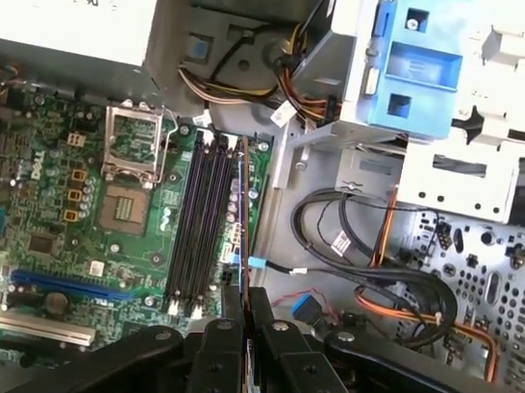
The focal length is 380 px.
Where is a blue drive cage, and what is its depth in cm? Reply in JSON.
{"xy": [419, 53], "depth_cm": 19.0}
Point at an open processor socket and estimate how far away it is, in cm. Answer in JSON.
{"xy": [122, 208], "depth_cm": 34.0}
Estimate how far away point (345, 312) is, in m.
0.340
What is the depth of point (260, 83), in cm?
34.8
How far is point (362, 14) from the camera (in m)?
0.193
